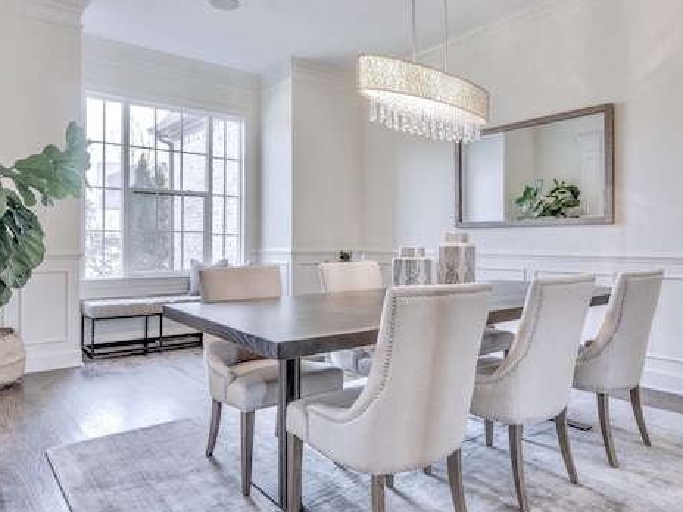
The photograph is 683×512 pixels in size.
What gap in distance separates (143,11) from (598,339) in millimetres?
4237

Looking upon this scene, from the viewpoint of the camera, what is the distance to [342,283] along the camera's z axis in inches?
124

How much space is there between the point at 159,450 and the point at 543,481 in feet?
6.00

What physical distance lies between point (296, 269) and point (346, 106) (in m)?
1.97

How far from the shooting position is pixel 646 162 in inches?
136

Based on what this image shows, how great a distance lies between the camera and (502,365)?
200cm

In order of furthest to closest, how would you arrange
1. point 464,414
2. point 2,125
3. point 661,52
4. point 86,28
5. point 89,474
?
point 86,28, point 2,125, point 661,52, point 89,474, point 464,414

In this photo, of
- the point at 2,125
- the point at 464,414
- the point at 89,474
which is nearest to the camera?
the point at 464,414

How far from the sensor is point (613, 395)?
3.39 meters

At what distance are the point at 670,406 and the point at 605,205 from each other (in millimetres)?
1420

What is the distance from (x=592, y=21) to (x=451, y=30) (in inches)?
50.4

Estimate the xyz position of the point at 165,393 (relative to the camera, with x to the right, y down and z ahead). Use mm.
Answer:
(-1205, 946, 3627)

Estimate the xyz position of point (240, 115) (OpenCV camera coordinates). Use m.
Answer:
(-1.15, -1.61, 5.92)

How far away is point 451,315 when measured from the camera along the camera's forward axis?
155 cm

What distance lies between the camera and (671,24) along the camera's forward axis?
329 centimetres

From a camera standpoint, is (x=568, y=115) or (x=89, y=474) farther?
(x=568, y=115)

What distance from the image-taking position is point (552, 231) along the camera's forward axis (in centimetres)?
400

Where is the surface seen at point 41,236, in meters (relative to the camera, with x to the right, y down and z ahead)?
(-2.06, -0.14, 3.65)

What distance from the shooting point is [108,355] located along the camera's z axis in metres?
4.77

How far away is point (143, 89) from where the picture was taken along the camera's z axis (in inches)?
207

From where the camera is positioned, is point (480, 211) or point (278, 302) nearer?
point (278, 302)

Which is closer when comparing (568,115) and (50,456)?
(50,456)

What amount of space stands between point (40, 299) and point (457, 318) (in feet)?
12.6
